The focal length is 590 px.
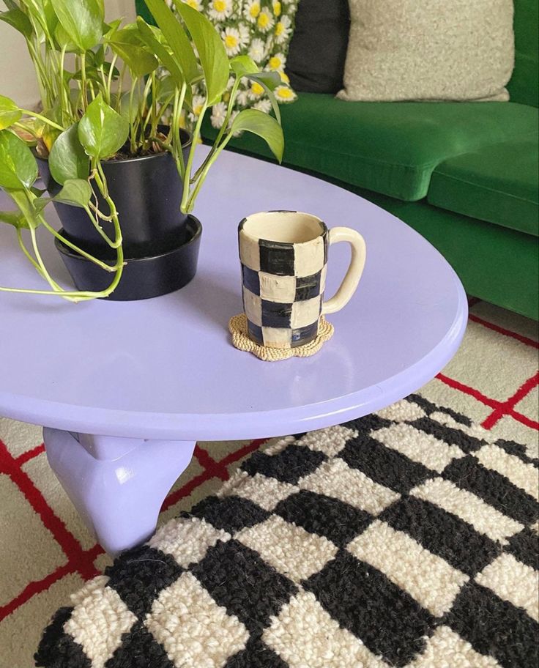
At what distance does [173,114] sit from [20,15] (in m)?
0.21

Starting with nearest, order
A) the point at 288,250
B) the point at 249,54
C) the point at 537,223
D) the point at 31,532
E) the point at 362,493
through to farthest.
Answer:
the point at 288,250, the point at 362,493, the point at 31,532, the point at 537,223, the point at 249,54

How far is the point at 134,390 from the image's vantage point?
20.8 inches

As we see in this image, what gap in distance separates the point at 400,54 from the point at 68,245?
1.31 m

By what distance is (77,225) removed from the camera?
2.03 feet

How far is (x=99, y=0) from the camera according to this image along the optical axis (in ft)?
1.79

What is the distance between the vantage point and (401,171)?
137cm

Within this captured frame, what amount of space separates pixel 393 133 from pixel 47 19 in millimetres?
998

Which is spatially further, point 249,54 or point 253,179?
point 249,54

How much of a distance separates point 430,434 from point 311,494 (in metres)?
0.23

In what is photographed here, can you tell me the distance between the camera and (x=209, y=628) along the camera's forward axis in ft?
1.95

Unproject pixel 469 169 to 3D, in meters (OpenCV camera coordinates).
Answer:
(0.44, -0.36, 1.30)

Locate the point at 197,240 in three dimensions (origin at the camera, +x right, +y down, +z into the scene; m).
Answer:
(-0.08, -0.11, 0.68)

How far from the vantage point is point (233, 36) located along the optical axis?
1497mm

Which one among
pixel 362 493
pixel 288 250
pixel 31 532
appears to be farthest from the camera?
pixel 31 532

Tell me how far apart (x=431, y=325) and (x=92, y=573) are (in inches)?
24.7

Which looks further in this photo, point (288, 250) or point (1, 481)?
point (1, 481)

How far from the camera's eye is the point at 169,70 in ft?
1.86

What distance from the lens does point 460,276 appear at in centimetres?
139

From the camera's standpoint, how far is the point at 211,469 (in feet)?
3.47

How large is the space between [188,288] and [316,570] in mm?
353

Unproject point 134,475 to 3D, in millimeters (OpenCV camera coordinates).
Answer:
(-153, 160, 663)

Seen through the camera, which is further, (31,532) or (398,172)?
(398,172)
